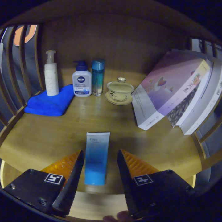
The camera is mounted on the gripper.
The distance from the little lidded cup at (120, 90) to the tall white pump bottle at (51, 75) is 8.8 in.
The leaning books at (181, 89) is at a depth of 5.7 in.
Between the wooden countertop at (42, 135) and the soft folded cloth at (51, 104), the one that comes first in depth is the wooden countertop.
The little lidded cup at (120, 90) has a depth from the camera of 10.3 in.
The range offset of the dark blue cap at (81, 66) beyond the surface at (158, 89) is 1.6 in.
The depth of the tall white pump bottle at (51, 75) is 10.0 in.
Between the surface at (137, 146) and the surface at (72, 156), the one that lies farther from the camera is the surface at (137, 146).
